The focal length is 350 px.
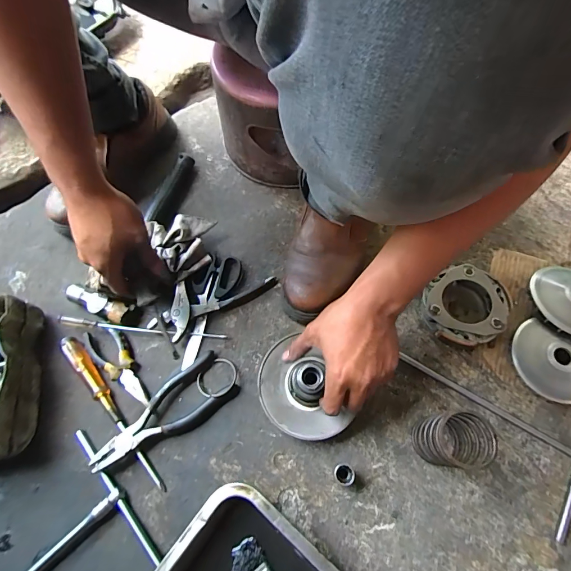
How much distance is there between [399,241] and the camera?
35.6 centimetres

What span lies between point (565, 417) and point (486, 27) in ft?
1.721

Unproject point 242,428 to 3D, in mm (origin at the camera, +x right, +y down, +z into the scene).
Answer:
(-57, 190, 463)

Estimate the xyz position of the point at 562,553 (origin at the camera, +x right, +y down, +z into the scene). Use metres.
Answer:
(0.312, 0.302, 0.392)

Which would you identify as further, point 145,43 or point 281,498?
point 145,43

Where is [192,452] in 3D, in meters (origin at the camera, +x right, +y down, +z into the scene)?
(-0.123, 0.220, 0.459)

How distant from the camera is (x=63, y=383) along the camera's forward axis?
1.657ft

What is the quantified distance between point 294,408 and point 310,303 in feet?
0.457

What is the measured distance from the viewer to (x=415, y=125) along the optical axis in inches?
4.41

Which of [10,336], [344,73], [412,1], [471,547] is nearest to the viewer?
[412,1]

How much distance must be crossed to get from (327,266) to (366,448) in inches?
9.57

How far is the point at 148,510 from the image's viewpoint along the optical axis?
436 mm

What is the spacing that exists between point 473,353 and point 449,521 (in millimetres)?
210

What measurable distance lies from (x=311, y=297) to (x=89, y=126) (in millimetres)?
318

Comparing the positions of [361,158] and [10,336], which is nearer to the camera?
[361,158]

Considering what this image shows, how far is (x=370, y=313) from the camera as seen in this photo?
0.356 m

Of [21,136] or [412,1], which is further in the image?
[21,136]

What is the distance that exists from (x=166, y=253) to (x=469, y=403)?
1.550 feet

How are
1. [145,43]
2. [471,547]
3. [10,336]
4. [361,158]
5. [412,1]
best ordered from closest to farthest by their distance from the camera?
[412,1]
[361,158]
[471,547]
[10,336]
[145,43]

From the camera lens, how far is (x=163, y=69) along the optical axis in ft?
2.769

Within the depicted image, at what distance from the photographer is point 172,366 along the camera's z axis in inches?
19.65

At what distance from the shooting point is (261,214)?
1.948 feet

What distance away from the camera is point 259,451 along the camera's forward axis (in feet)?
1.483
